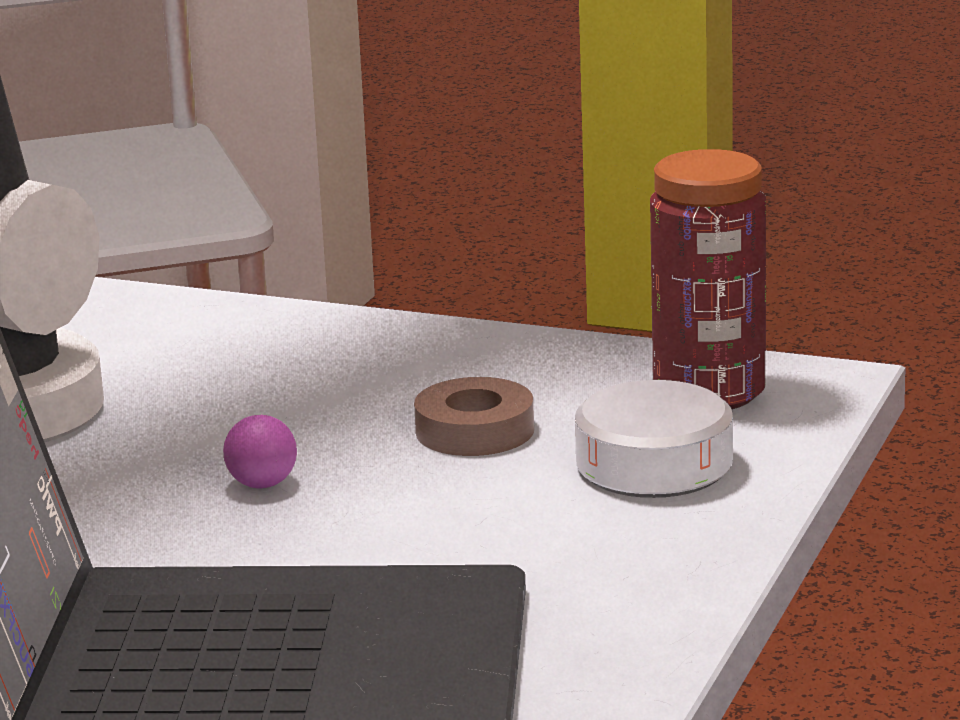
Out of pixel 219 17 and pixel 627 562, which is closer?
pixel 627 562

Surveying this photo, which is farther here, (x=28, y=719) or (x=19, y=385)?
(x=19, y=385)

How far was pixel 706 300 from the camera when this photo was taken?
143.9cm

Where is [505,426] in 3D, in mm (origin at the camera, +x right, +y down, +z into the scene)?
(14, 37, 1428)

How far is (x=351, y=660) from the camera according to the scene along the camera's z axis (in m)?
1.198

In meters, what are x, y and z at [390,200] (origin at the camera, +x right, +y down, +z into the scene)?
(-0.145, -0.258, 4.185)

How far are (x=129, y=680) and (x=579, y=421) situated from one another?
315 millimetres

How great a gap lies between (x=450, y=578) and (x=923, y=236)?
2.765m

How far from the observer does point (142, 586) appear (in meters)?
1.275

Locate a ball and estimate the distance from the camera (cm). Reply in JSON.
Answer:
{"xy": [260, 451], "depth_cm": 137.8}

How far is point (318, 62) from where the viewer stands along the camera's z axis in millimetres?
3517

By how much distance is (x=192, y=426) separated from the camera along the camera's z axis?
148.2 cm

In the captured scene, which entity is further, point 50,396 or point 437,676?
point 50,396

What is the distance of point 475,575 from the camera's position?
1.271 m

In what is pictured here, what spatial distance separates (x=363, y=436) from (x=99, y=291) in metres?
0.306

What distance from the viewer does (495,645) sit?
3.955ft

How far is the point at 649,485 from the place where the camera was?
136.4 centimetres

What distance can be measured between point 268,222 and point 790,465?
140.5cm
